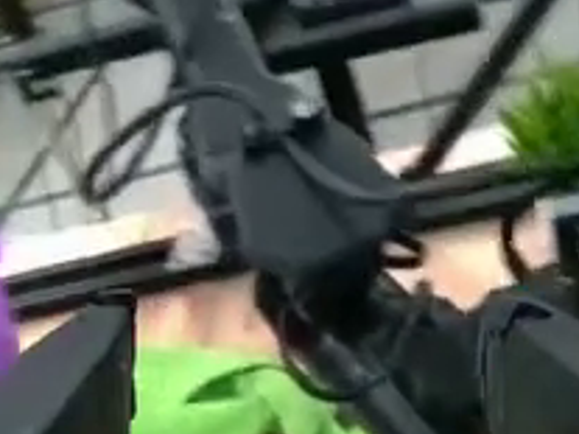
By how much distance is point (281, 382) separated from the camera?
0.675 metres

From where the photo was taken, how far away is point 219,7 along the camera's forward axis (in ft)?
1.585

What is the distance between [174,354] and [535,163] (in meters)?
0.333

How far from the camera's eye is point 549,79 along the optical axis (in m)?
0.705

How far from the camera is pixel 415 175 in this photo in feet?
2.698

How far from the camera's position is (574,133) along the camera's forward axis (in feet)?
2.259

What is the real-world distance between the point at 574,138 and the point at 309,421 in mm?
287

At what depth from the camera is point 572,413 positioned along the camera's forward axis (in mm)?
85

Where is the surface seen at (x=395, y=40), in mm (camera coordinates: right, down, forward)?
(142, -239, 1229)

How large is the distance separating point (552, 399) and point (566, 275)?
625 mm

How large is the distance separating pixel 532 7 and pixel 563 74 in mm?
68

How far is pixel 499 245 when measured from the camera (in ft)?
2.614

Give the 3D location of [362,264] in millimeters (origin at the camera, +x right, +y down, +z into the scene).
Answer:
(28, 18, 358)

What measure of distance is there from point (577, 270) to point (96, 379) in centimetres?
65.7

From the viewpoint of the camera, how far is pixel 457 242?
82.0cm

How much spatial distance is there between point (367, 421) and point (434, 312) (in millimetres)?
52

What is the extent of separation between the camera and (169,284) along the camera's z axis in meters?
0.900

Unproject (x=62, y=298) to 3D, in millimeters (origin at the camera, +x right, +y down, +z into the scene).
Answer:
(-232, 82, 916)
